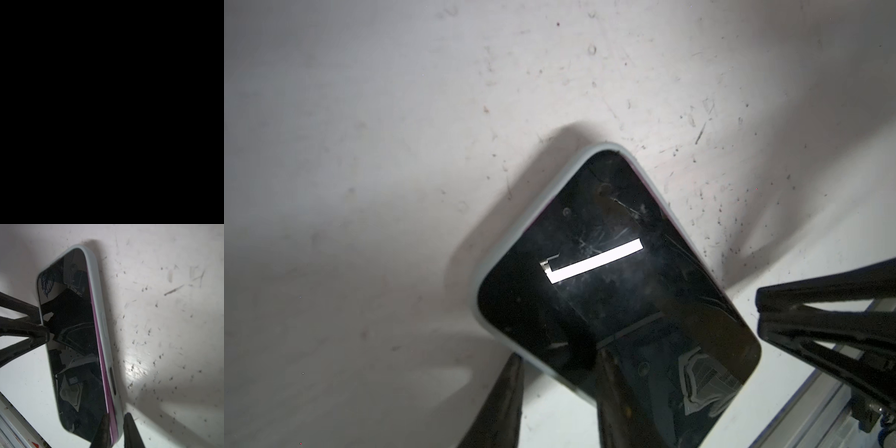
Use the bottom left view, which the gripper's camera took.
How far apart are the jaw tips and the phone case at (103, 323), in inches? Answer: 2.5 inches
